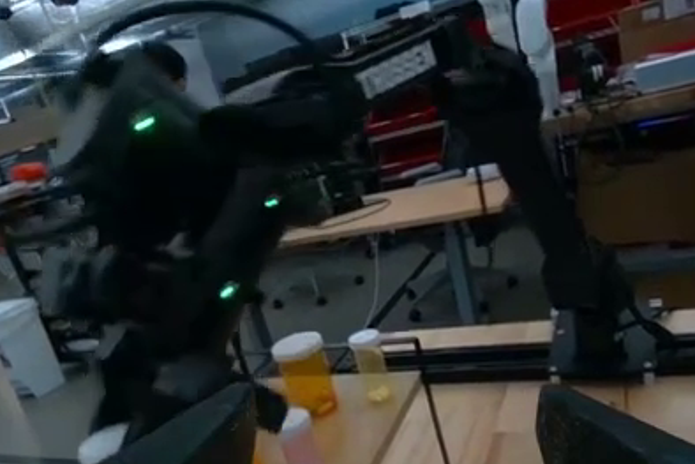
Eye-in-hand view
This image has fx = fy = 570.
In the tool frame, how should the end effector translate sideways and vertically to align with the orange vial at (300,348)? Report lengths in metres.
To line the gripper up with the orange vial at (300,348) in its own frame, it should move 0.059m to the left and 0.139m down.

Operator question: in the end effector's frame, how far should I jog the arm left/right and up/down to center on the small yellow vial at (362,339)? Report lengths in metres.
Move the gripper 0.006m to the left and 0.127m down.

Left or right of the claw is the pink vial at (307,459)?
I'd say left.

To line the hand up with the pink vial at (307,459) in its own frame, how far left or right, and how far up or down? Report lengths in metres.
In the end effector's frame, pointing the fingers straight at the pink vial at (307,459) calls for a shift of 0.044m to the left and 0.169m down.

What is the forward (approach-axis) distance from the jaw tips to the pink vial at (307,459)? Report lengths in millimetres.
Around 235mm to go.

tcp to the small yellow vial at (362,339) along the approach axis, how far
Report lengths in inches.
About 13.7in along the axis.

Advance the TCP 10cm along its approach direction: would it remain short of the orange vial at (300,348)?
Yes.

